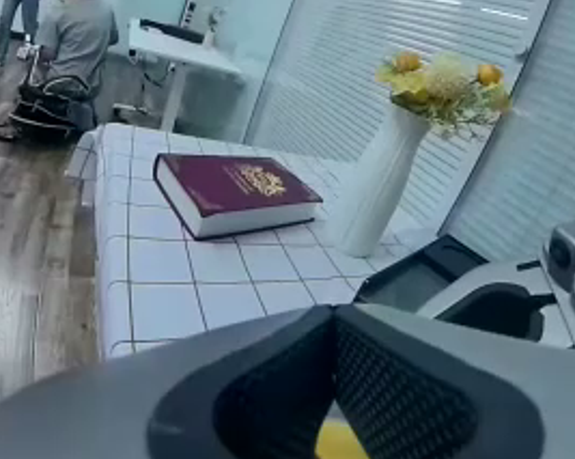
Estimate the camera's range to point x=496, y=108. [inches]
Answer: roughly 13.2 inches
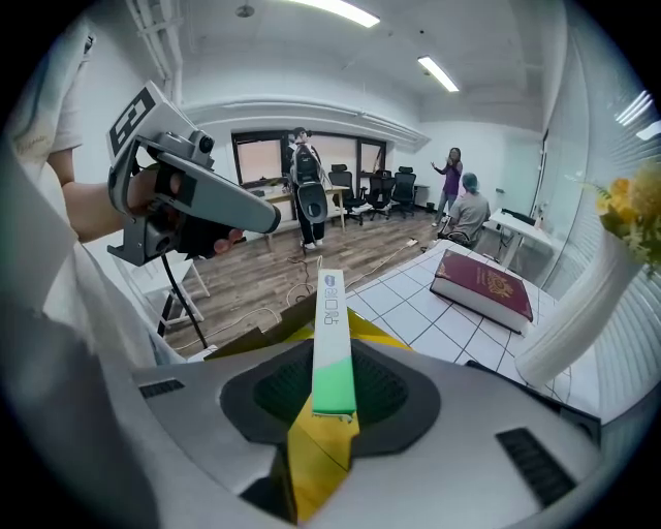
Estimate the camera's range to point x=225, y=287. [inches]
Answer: roughly 57.9 inches
